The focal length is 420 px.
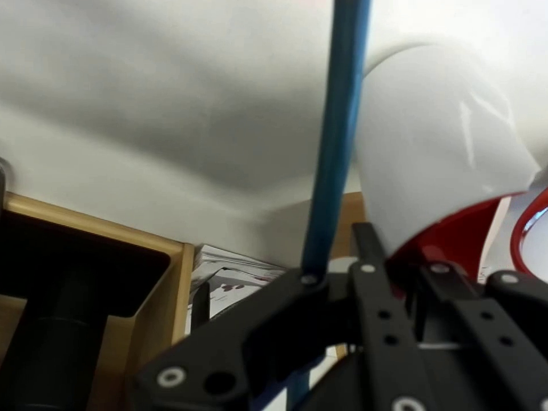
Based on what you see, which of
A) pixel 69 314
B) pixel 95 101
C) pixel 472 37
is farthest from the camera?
pixel 69 314

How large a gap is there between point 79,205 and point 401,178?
0.213 meters

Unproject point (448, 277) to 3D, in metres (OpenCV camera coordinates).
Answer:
(0.051, 0.021, 0.120)

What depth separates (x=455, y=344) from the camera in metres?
0.095

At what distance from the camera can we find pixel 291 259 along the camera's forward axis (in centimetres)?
33.7

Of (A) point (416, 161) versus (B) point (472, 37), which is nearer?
(A) point (416, 161)

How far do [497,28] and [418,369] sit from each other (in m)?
0.183

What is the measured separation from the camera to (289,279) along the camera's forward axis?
0.119m

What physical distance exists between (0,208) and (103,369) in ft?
0.503

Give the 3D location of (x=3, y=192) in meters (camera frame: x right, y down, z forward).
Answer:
(-0.155, -0.008, 0.253)

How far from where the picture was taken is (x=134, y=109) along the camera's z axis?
22.4cm

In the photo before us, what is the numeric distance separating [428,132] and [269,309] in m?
0.089

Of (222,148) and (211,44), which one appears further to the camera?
(222,148)

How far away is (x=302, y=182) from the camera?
27.1 centimetres

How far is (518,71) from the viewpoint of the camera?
21.1 centimetres

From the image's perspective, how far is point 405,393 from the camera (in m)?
0.070

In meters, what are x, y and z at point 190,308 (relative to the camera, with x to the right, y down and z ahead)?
(-0.061, 0.075, 0.311)

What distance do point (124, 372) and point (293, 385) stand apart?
0.273 meters

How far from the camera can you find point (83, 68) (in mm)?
206

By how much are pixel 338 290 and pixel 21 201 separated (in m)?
0.224

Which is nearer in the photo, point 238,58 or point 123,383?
point 238,58

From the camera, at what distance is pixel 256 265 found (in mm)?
336

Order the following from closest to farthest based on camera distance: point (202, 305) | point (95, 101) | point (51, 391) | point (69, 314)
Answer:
point (95, 101)
point (51, 391)
point (69, 314)
point (202, 305)
